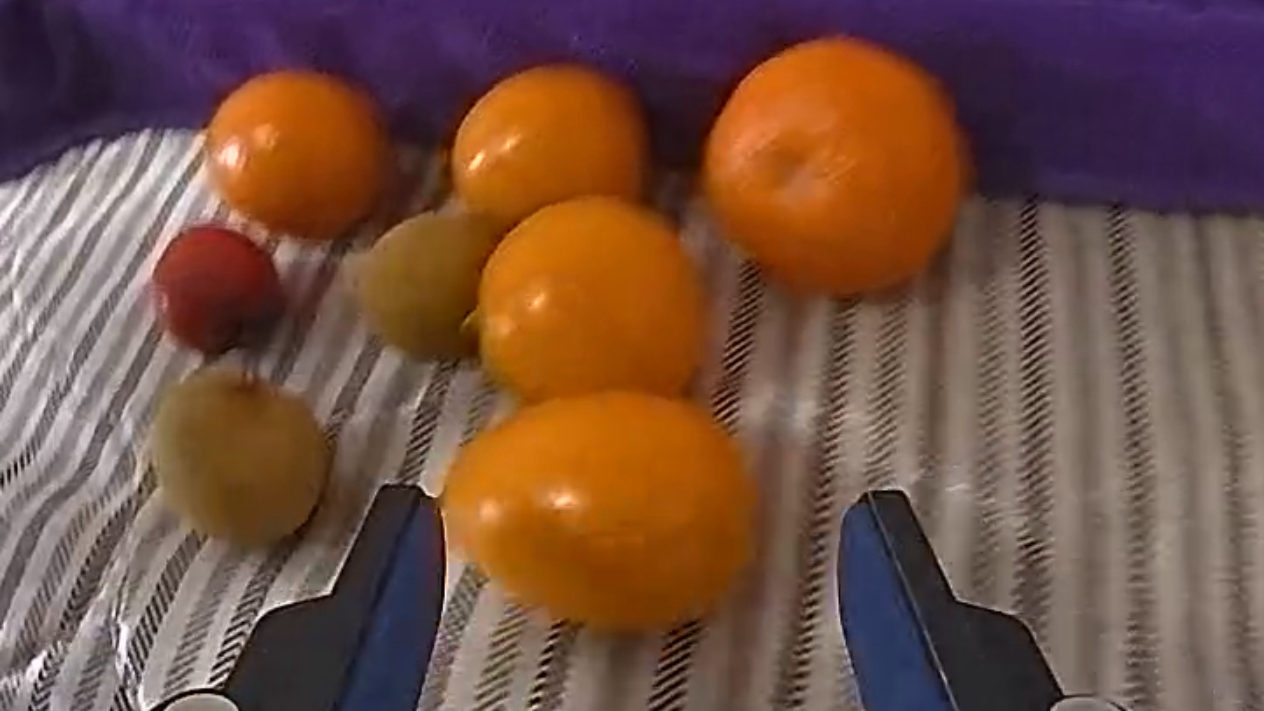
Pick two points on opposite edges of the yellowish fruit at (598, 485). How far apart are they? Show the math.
Physical span ≈ 3.0 cm
Endpoints: (598, 394), (598, 627)
Span in the image = 627 − 394 = 233 px
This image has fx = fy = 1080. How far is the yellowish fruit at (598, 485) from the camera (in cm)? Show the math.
Distance = focal length × physical span / span in the image = 1080 × 3.0 / 233 = 13.9 cm
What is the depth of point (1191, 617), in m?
0.129
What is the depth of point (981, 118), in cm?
17.4
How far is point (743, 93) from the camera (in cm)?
16.9
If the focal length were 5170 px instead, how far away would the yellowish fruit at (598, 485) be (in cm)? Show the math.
Distance = focal length × physical span / span in the image = 5170 × 3.0 / 233 = 66.6 cm
